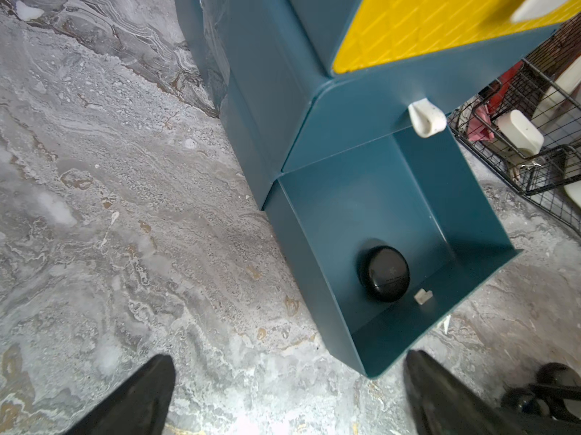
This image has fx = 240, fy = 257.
Question: Quick one: the point at column 464, row 186 or the point at column 154, row 199, which is farther out from the camera?
(A) the point at column 464, row 186
(B) the point at column 154, row 199
Answer: (A) the point at column 464, row 186

Question: Find the depth of the point at column 180, row 270.
(A) 20 cm
(B) 11 cm
(C) 37 cm
Answer: (A) 20 cm

Question: How much is the distance from the point at column 489, row 76 to the point at column 238, row 95?
(A) 17 cm
(B) 35 cm
Answer: (A) 17 cm

Question: Estimate the camera's range to the point at column 321, row 405.
(A) 64 cm
(B) 29 cm
(C) 43 cm
(D) 20 cm
Answer: (D) 20 cm

Question: So is the point at column 489, row 76 further from the camera than 41 cm, would you say?
(A) No
(B) Yes
Answer: (A) No

Question: How far away does the point at column 238, row 95 sit from the point where this was shot?
(A) 34 cm
(B) 16 cm
Answer: (B) 16 cm

Question: Distance from the point at column 180, row 270 to the point at column 464, row 186?
(A) 27 cm
(B) 18 cm
Answer: (A) 27 cm

